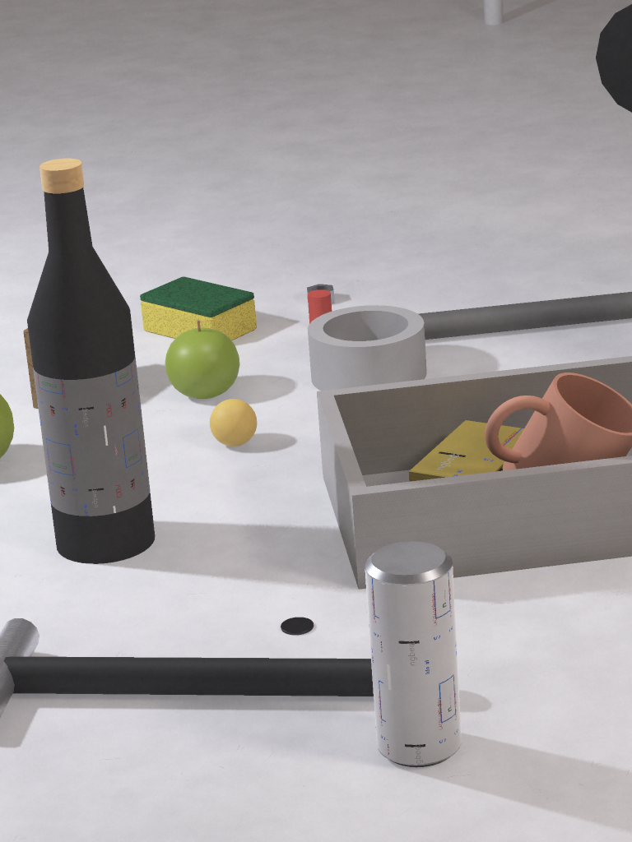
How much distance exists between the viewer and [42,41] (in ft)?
10.716

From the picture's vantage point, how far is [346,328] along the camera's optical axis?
6.424 ft

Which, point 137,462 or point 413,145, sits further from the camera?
point 413,145

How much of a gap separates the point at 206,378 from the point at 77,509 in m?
0.299

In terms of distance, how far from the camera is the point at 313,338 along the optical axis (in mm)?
1901

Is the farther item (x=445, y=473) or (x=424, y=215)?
(x=424, y=215)

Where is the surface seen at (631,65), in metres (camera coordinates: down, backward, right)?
(-0.277, -1.688, 0.246)

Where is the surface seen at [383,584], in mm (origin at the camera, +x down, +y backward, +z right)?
(97, -1292, 40)

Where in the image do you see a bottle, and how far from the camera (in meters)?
(87, 387), 1.575 meters

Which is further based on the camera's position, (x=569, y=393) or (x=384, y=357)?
(x=384, y=357)

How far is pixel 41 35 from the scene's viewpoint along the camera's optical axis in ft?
10.836

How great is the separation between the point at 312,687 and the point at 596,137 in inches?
52.09

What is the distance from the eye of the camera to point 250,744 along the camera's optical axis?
137.9 centimetres

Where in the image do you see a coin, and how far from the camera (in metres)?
[297, 626], 1.515 metres

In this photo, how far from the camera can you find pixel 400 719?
1.325 meters

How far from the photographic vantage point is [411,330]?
1.902 metres

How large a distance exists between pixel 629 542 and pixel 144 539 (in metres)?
0.365

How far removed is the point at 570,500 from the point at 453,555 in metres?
0.093

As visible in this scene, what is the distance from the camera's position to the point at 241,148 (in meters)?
2.651
